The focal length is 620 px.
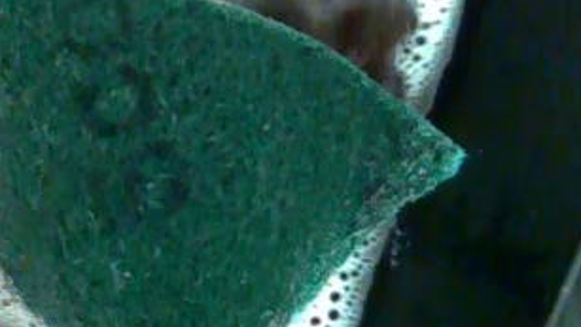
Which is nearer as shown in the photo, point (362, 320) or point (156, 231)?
point (156, 231)

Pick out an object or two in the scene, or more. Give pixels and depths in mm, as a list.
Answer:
- green sponge (163, 206): 74 mm

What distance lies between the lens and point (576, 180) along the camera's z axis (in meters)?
0.089

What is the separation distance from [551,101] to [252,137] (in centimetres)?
4.5

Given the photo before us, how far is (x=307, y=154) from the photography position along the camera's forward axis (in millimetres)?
78

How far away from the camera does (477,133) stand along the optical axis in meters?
0.104

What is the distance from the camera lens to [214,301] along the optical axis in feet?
0.245

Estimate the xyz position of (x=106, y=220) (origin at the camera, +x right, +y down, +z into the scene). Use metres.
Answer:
(-0.023, 0.007, 0.073)

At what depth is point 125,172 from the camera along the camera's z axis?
73 millimetres

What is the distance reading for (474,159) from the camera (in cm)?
10.4

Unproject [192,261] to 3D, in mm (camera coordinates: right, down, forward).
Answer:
(-12, 12, 75)

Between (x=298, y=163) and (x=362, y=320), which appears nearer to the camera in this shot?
(x=298, y=163)

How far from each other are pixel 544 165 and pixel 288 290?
4.2 cm

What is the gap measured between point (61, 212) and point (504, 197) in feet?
0.213

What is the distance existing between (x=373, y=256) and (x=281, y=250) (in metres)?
0.044

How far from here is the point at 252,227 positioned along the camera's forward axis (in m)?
0.076

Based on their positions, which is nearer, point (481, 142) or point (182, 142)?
point (182, 142)

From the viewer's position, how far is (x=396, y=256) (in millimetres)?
115
